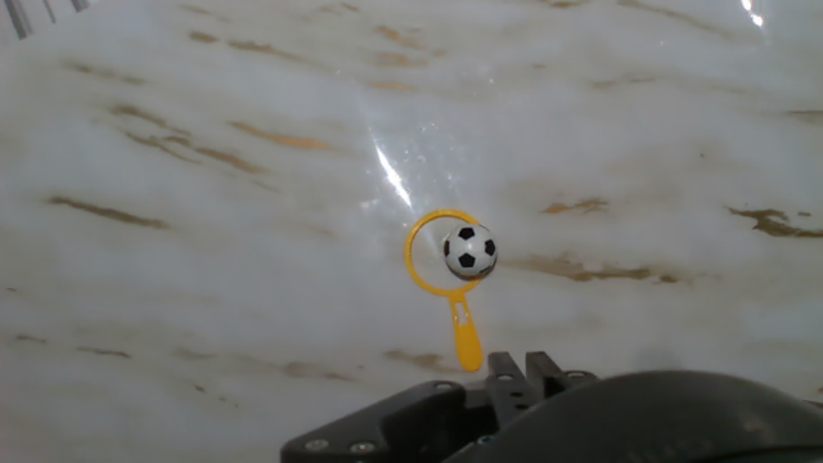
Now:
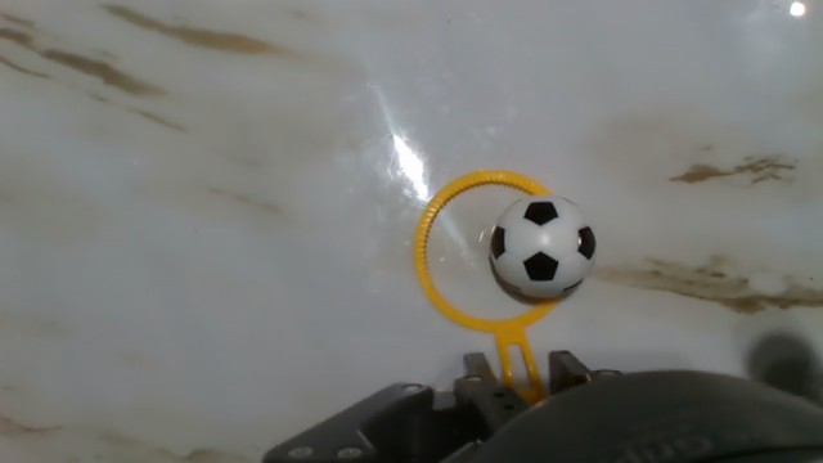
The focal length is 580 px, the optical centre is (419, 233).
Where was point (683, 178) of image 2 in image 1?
[548, 210]
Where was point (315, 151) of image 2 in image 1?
[349, 200]
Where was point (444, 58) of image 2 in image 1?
[418, 148]
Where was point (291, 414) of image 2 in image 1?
[341, 342]
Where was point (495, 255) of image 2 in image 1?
[445, 254]
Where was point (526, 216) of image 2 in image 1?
[459, 235]
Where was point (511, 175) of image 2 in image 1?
[455, 211]
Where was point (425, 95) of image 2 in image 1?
[408, 169]
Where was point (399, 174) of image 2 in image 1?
[394, 212]
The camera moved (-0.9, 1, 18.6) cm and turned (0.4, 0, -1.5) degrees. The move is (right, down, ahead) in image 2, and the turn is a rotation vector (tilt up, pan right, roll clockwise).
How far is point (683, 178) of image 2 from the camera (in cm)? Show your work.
Match in image 1: (548, 210)
Lens distortion: small
Without the rotation = (548, 210) rotated by (-0.4, 0, 1.5) degrees = (548, 217)
Parallax in x = 548 − 683 = -135 px
Pixels from centre = 548 − 419 = 129 px
Depth = (focal length × move right − pixels from centre × move ahead) ÷ parallax = (580 × (-0.9) − 129 × 18.6) ÷ (-135) = (-522 − 2399.4) ÷ (-135) = -2921.4 ÷ (-135) = 21.6 cm
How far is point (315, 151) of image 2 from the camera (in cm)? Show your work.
Match in image 1: (349, 200)
Lens distortion: small
Without the rotation = (349, 200) rotated by (-0.4, 0, 1.5) degrees = (350, 202)
Parallax in y = 202 − 151 = 51 px
Pixels from centre = 202 − 233 = -31 px
Depth = (focal length × move down − pixels from centre × move ahead) ÷ parallax = (580 × 1 − (-31) × 18.6) ÷ 51 = (580 − (-576.6)) ÷ 51 = 1156.6 ÷ 51 = 22.7 cm
